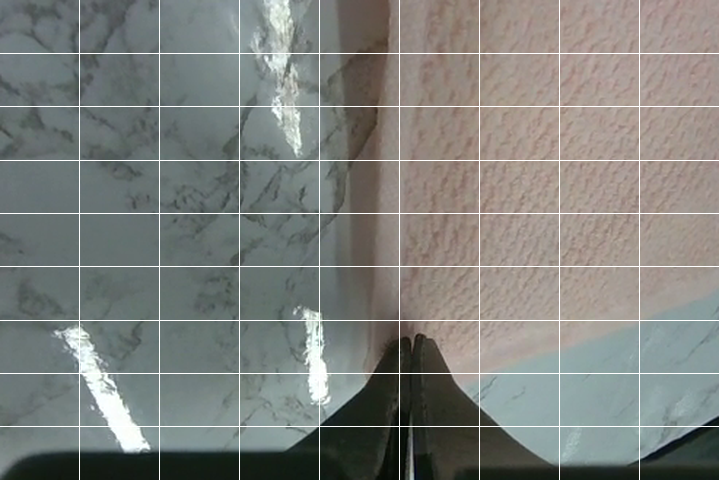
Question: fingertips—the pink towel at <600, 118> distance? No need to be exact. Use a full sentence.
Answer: Measured at the fingertips, my distance to the pink towel at <600, 118> is 3 inches.

